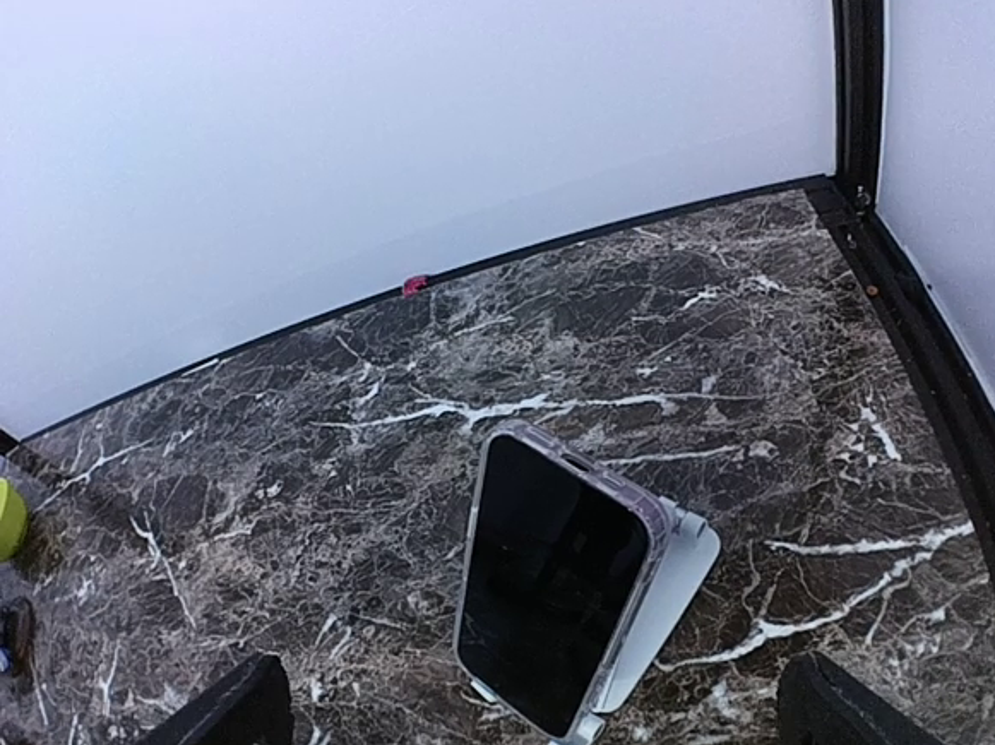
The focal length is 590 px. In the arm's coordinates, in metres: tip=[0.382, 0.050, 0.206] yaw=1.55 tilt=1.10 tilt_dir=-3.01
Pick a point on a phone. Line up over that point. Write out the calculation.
Phone: at (560, 555)
Going straight down, the gripper lands at: (658, 738)
Error right in the picture ≈ -0.018 m
Error up in the picture ≈ 0.062 m
Picture right, in the arm's axes = (cos(yaw), sin(yaw)) = (cos(1.55), sin(1.55)) = (0.021, 1.000)
Picture up, in the arm's axes = (-sin(yaw), cos(yaw)) = (-1.000, 0.021)
Move = error right × picture right + error up × picture up = -0.018 × (0.021, 1.000) + 0.062 × (-1.000, 0.021) = (-0.062, -0.017) m
New position = tip + move = (0.382, 0.050) + (-0.062, -0.017) = (0.320, 0.033) m
Distance to move = √((-0.062)² + (-0.017)²) = 0.064 m
Lined up before moving (within 0.02 m)? 0.064 ≥ 0.02, so no
